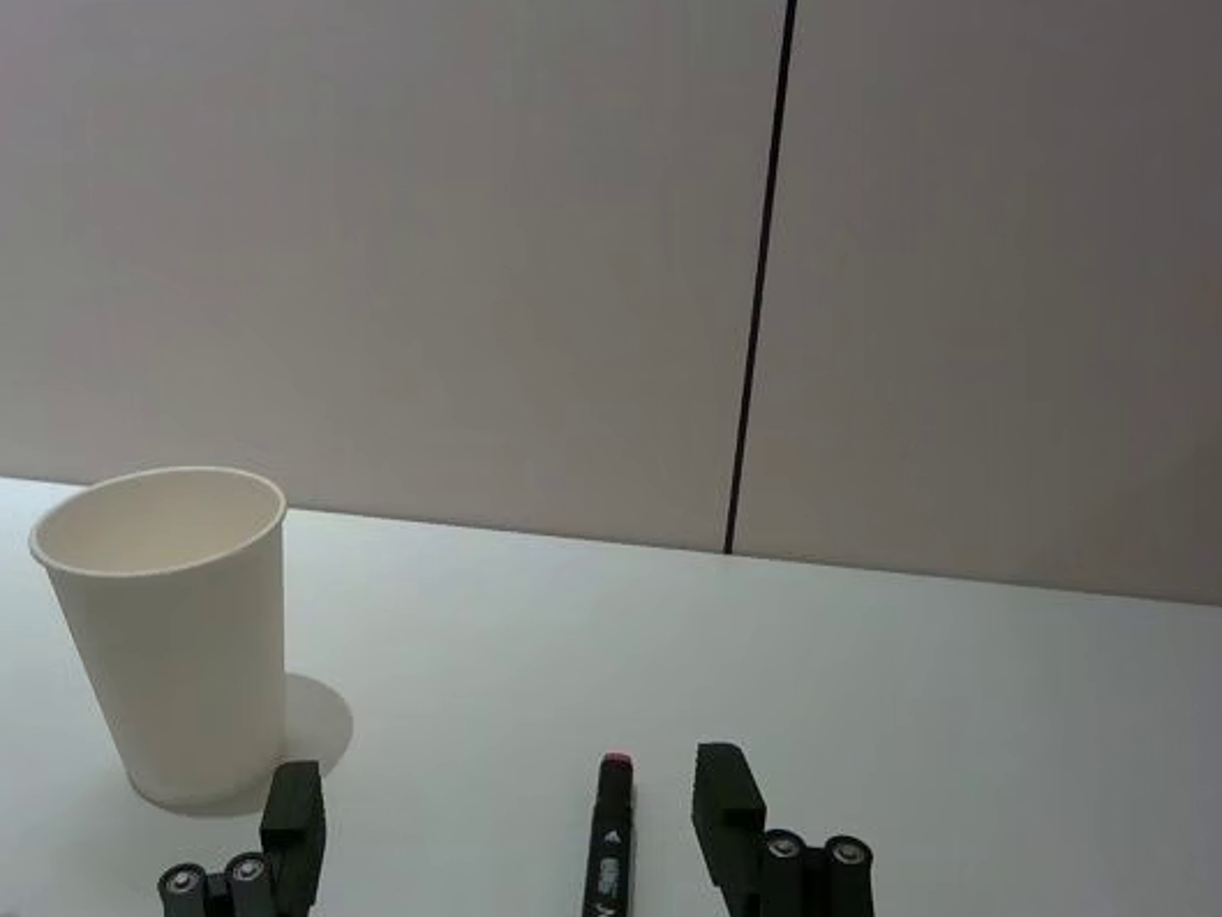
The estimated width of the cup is 72 millimeters.
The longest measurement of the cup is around 129 millimeters.
